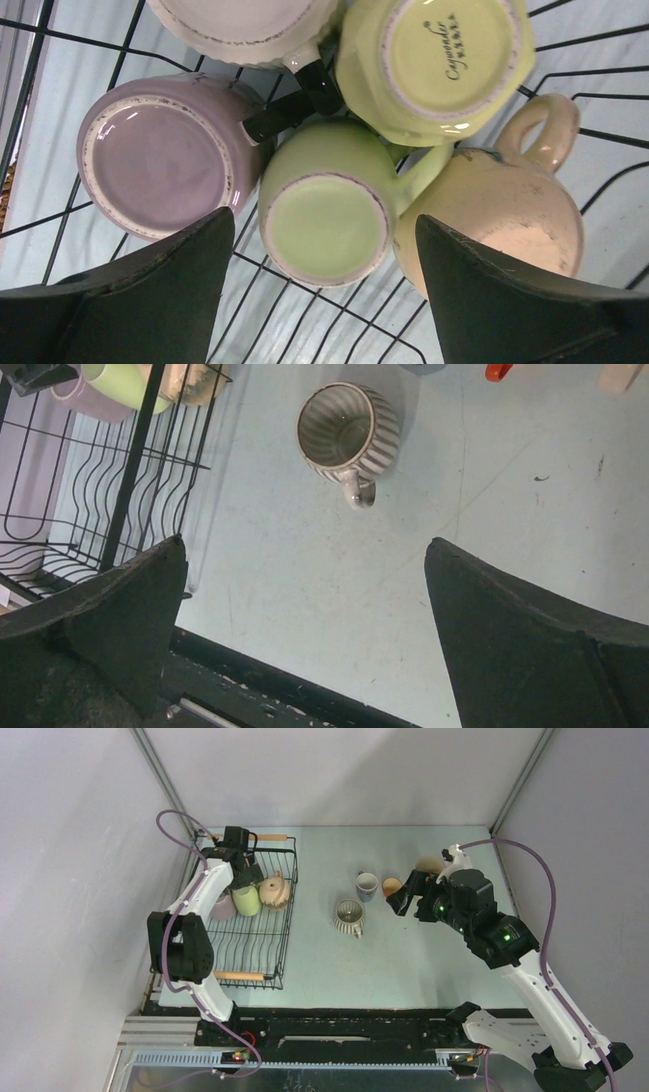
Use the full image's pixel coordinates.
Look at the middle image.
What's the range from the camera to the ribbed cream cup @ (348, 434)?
0.470 m
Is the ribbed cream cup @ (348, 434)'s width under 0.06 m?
no
